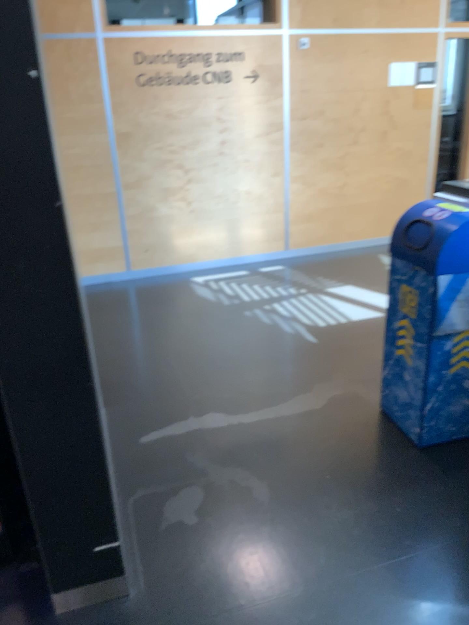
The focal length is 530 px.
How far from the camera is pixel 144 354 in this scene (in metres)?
3.51

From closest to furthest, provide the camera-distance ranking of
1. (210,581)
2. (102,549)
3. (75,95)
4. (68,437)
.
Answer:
(68,437), (102,549), (210,581), (75,95)

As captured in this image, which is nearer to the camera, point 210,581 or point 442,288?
point 210,581

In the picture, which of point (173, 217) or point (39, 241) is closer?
point (39, 241)

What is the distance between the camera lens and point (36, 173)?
1.27 m

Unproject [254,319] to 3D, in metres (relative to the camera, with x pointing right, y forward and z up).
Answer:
(0.15, 3.94, -0.11)

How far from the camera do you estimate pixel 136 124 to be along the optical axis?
181 inches

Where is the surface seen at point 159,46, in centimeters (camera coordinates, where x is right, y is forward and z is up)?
(-63, 442, 218)

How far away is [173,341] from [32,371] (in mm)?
2220

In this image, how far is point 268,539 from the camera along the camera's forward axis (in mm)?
1995

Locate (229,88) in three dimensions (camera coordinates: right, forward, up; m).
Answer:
(-0.03, 4.73, 1.96)

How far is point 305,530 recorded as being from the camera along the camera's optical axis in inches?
80.0

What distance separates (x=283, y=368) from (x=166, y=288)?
187 cm

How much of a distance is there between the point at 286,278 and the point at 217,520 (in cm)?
312

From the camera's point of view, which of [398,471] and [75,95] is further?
[75,95]

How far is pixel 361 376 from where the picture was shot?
3109 mm

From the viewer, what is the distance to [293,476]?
2.32 metres

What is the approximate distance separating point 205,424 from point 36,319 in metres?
1.50

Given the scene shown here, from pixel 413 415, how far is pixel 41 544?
1657 millimetres

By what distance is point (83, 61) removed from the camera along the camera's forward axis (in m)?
4.32

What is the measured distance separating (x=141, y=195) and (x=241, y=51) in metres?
1.55

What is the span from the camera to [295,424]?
269 centimetres

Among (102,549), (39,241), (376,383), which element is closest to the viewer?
(39,241)
